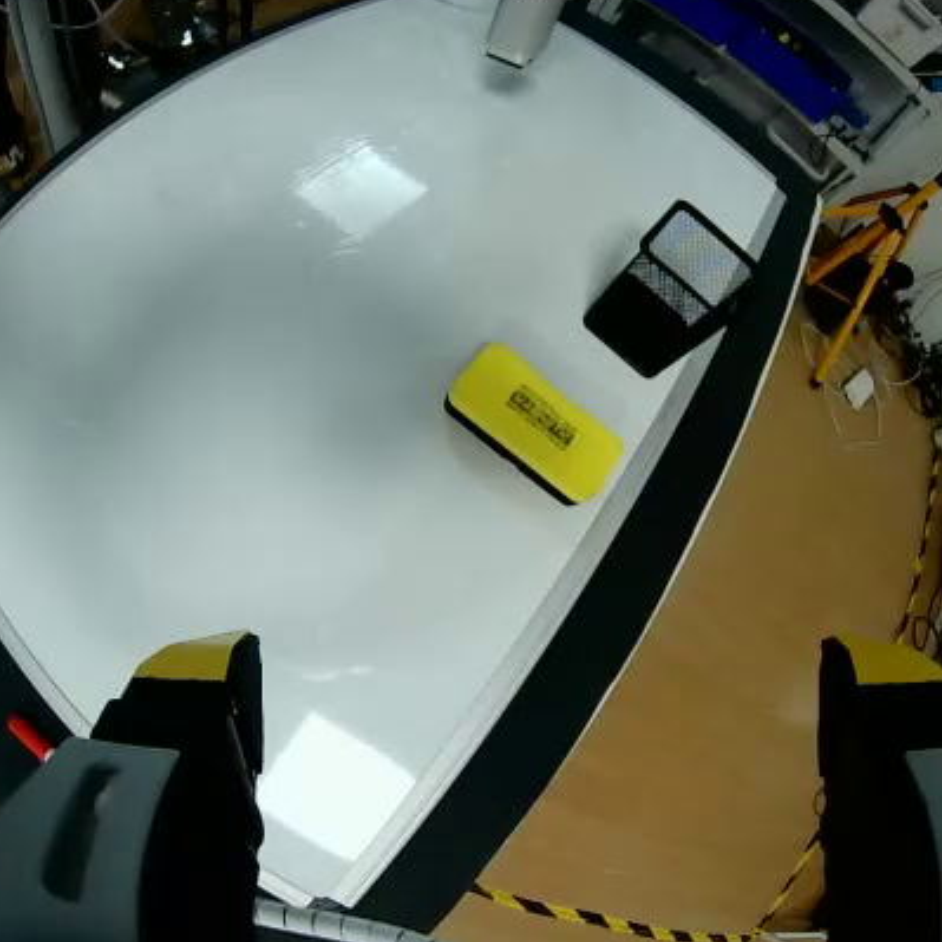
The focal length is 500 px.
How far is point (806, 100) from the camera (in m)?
1.287
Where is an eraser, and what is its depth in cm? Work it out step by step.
Position in the image: (534, 421)
Edge pixels: (465, 369), (610, 482)
Apparent size = √((610 − 465)² + (482 − 369)²) = 184 px
Real size ≈ 11.2 cm
Distance = focal length × real size ÷ apparent size = 500 × 11.2 ÷ 184 = 30.4 cm
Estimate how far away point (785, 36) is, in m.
1.165
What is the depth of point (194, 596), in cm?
22.3
